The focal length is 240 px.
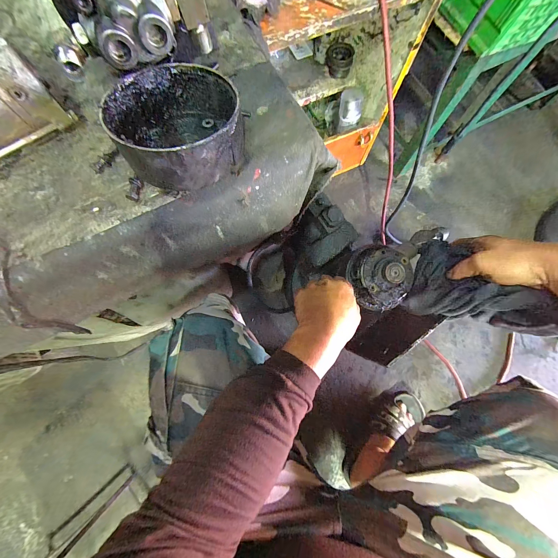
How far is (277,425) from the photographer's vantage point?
0.821ft

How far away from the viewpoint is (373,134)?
749mm

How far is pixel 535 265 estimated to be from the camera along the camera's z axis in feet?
0.931

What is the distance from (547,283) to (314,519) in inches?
15.67

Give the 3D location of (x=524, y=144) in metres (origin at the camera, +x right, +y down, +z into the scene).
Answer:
(0.913, -0.498, 0.894)

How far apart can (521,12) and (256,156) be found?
597mm

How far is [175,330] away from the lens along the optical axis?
0.320 m

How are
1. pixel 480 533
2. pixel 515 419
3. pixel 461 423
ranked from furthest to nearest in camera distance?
pixel 461 423 > pixel 515 419 > pixel 480 533

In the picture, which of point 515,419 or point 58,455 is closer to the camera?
point 515,419

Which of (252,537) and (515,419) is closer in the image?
(252,537)

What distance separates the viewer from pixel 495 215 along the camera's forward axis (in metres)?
0.815

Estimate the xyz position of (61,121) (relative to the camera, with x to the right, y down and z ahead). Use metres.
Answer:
(-0.222, -0.161, 0.246)

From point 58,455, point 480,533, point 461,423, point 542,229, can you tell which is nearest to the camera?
point 480,533

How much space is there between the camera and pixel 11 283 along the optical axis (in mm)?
222

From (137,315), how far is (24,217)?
26.2 cm

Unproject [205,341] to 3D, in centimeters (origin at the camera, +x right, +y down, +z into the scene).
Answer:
(-9.3, 7.8, 30.4)

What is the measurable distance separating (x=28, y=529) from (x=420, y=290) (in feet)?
3.658

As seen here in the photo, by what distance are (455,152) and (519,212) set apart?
0.314m

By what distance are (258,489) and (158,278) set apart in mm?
252

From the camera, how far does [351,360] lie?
2.334ft

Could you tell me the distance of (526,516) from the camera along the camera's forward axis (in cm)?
27.2

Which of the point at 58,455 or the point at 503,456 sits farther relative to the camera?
the point at 58,455

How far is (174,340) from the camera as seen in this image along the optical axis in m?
0.309
